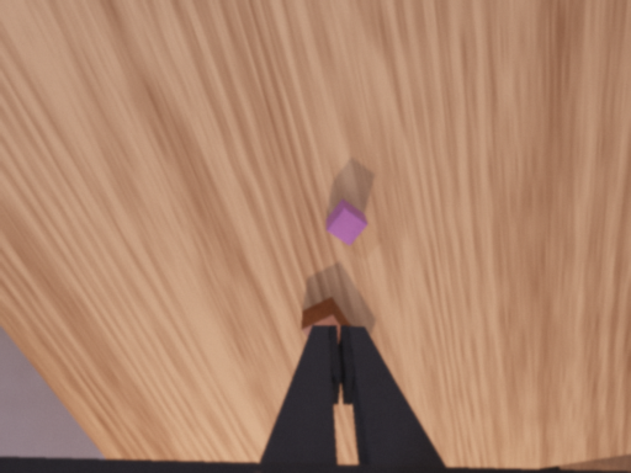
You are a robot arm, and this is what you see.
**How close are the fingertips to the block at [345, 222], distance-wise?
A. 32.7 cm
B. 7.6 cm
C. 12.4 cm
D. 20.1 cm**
D.

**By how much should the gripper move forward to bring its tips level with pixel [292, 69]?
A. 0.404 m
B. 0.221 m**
B.

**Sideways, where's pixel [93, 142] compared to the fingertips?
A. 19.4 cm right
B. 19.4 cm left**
B.

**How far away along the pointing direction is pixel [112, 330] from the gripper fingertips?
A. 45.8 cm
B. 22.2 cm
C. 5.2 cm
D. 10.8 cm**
B.

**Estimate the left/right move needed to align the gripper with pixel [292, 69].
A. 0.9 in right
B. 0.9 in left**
B.

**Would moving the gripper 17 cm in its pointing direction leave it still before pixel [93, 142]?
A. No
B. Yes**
B.

